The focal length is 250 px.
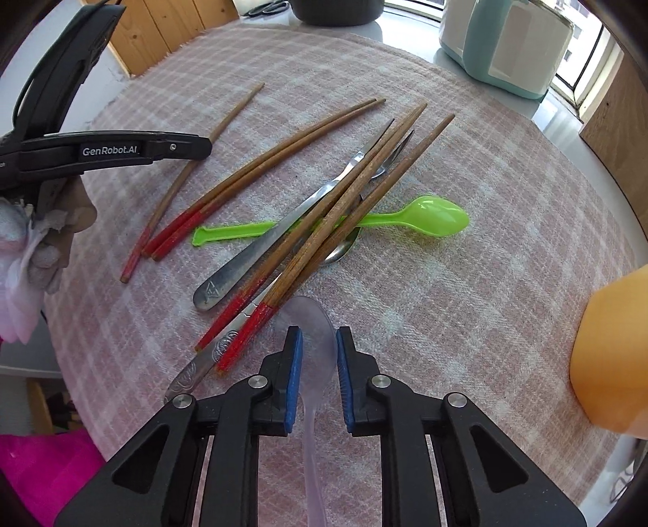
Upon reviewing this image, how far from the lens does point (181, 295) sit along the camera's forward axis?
14.3cm

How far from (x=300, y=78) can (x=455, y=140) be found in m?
0.157

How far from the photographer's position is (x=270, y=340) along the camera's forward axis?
13.1 cm

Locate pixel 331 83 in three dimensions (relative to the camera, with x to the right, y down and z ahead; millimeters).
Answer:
(11, -173, 185)

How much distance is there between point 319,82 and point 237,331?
0.222 m

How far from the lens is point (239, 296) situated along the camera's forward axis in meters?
0.129

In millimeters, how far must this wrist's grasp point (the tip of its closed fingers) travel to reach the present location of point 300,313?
18

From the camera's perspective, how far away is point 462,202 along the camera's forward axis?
0.141 m

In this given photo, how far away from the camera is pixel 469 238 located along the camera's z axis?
0.442ft

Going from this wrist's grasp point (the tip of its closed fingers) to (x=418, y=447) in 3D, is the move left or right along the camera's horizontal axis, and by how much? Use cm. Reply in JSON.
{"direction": "right", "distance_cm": 2.4}

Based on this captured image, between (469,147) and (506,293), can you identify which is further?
(469,147)

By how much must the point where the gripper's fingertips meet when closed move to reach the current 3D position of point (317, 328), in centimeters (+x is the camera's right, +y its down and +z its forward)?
(-0.2, -0.5, 0.1)

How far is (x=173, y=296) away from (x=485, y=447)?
177mm

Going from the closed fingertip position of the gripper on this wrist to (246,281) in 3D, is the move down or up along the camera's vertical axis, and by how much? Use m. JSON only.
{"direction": "up", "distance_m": 0.030}

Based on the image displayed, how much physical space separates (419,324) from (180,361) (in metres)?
0.144

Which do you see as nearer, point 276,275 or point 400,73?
point 276,275

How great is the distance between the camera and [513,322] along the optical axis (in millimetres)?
118

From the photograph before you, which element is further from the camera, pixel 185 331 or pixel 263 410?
pixel 185 331

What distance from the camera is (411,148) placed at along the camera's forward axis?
0.156 metres

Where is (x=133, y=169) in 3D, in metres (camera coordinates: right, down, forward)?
(-0.189, -0.101, 0.185)

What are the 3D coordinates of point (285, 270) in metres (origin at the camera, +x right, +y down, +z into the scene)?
(-0.017, 0.000, 0.125)

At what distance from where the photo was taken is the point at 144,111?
21.8cm

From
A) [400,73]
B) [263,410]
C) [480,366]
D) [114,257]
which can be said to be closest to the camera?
[263,410]

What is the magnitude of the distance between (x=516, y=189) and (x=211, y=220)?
0.744ft

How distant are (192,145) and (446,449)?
22.0 cm

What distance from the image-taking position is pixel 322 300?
0.440ft

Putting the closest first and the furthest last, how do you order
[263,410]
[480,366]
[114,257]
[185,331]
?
[263,410], [480,366], [185,331], [114,257]
